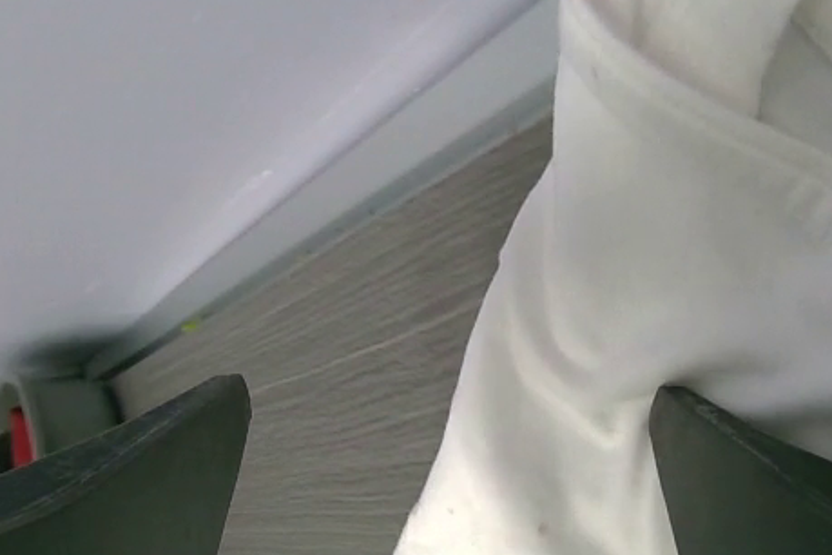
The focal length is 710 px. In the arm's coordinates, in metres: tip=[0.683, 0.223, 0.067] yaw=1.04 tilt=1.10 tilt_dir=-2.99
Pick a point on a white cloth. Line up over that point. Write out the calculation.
White cloth: at (700, 242)
Going straight down, the gripper lands at: (520, 385)
Gap right in the image: about 0.040 m
Gap up in the image: about 0.033 m
Image right, in the arm's axes = (cos(yaw), sin(yaw)) = (cos(1.04), sin(1.04)) = (0.506, 0.862)
Image up, in the arm's axes = (-sin(yaw), cos(yaw)) = (-0.862, 0.506)
Move = gap right * image right + gap up * image up = 0.040 * (0.506, 0.862) + 0.033 * (-0.862, 0.506) = (-0.008, 0.051) m
Goal = tip + move = (0.683, 0.223) + (-0.008, 0.051) = (0.675, 0.274) m
Length of the move = sqrt((-0.008)^2 + 0.051^2) = 0.052 m
Lined up before moving (within 0.02 m)? 0.052 >= 0.02, so no
